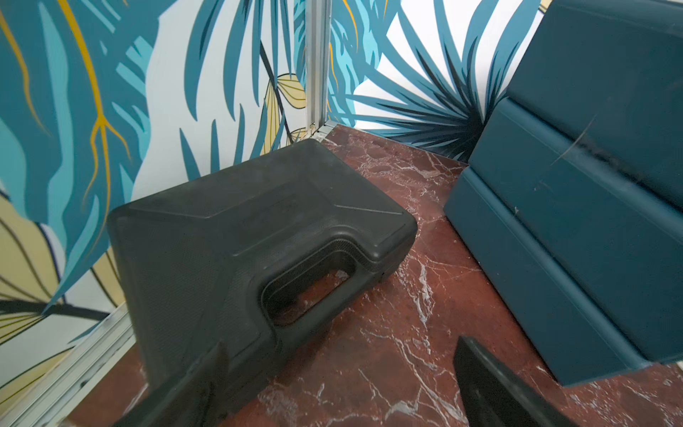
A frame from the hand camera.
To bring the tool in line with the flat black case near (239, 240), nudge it left.
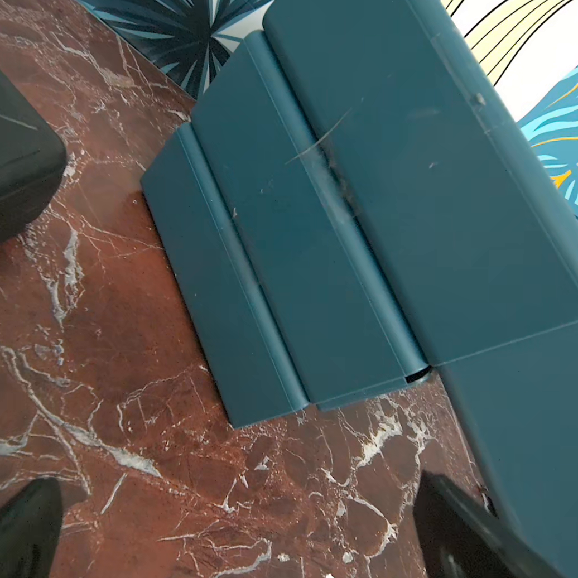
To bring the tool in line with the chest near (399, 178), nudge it right.
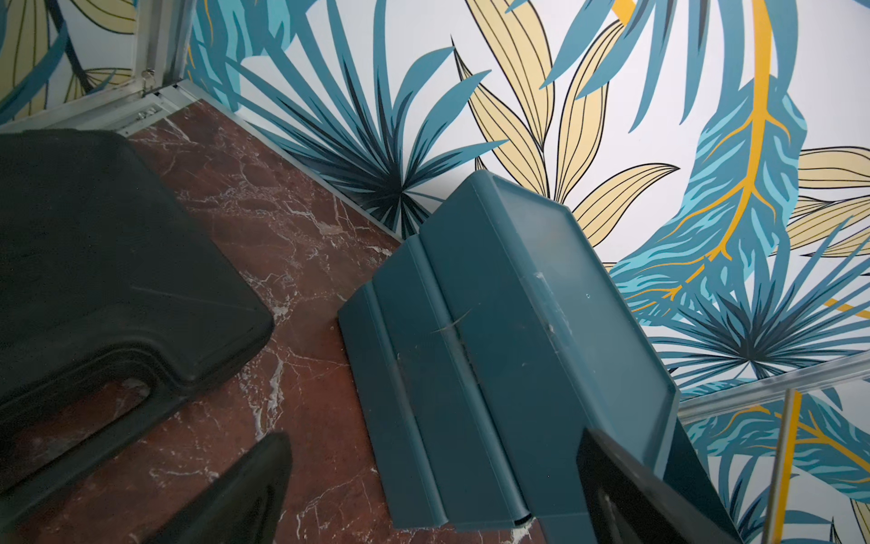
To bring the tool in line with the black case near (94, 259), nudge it left.
